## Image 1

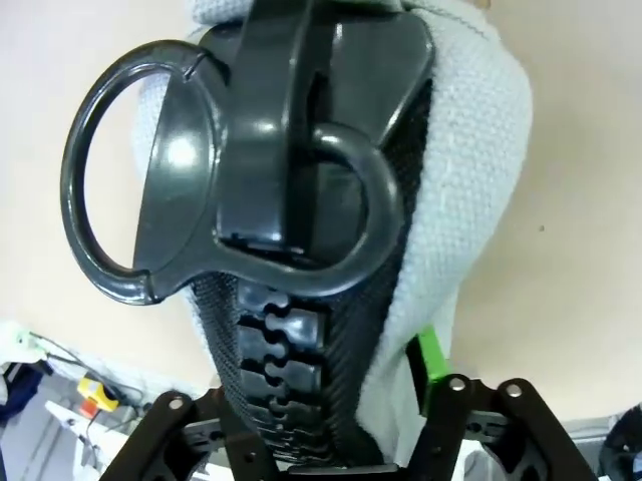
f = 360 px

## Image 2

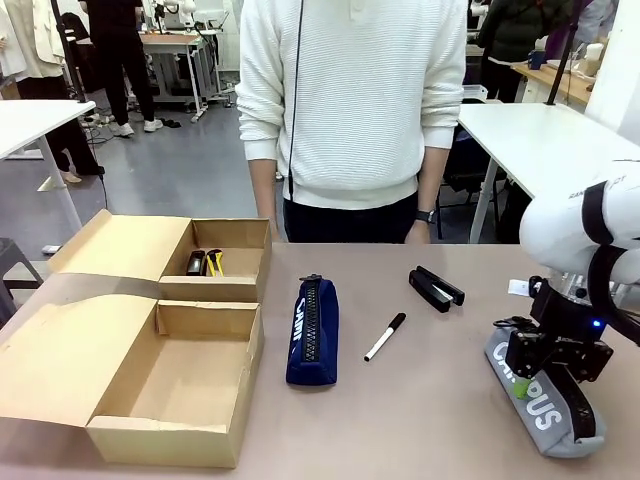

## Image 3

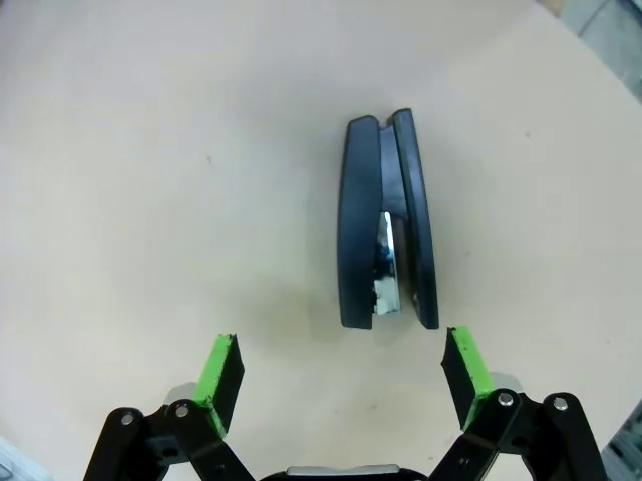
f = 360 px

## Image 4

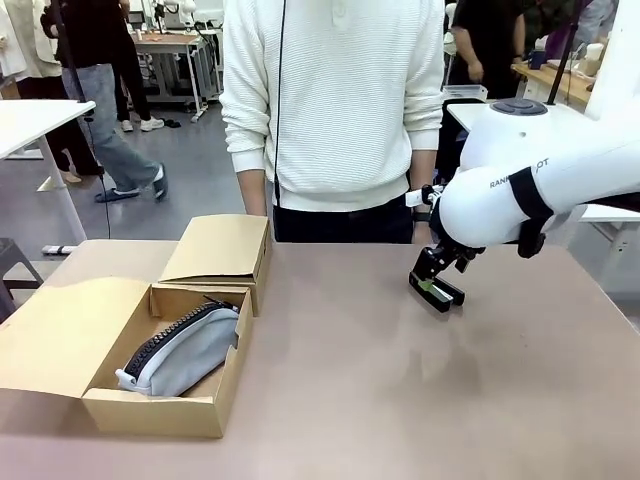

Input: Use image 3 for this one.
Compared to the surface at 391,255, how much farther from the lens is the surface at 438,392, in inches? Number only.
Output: 1.8
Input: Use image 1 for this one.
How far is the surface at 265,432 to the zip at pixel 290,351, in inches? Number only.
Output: 1.1
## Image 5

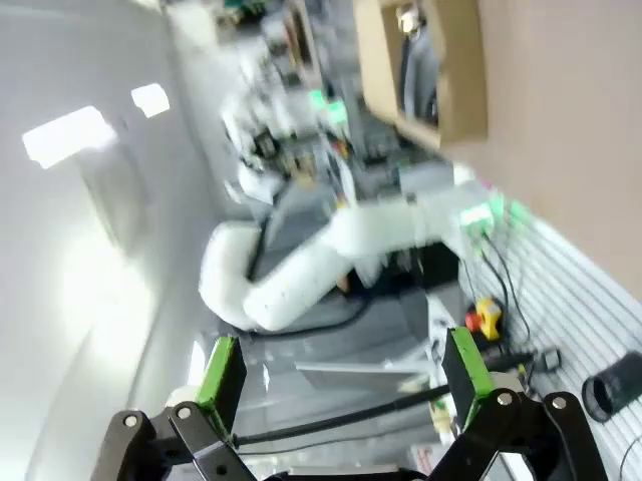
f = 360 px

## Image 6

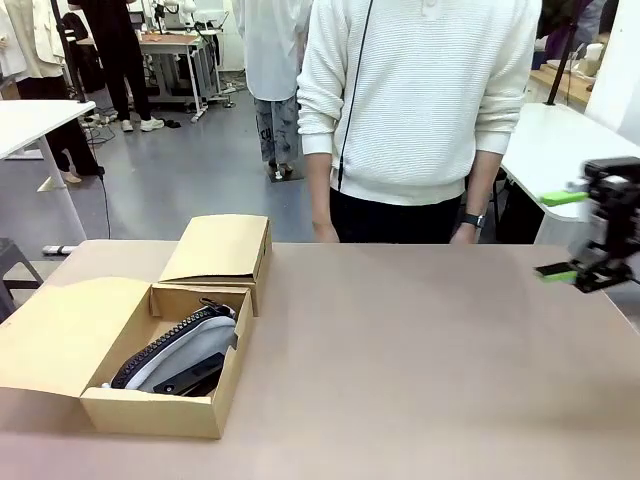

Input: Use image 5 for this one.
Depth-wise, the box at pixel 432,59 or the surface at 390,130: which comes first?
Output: box at pixel 432,59
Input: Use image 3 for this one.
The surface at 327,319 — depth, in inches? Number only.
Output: 8.8
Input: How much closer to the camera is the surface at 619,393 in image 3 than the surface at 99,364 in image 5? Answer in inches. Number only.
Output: 70.1
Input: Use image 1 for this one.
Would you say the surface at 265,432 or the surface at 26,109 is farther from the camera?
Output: surface at 26,109
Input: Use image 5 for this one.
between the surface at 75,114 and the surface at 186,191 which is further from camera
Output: surface at 186,191
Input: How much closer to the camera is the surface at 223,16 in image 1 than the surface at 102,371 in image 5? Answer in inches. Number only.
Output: 77.6
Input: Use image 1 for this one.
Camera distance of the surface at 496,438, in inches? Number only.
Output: 3.5
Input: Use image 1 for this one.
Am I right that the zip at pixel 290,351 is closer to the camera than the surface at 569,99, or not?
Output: Yes.
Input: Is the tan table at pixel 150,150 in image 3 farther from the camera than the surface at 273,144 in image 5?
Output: No.
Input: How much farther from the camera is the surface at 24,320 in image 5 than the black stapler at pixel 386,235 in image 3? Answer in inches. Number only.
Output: 50.6
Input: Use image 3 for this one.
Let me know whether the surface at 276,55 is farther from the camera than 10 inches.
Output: No.
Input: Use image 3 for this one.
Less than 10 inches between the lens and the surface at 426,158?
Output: Yes.
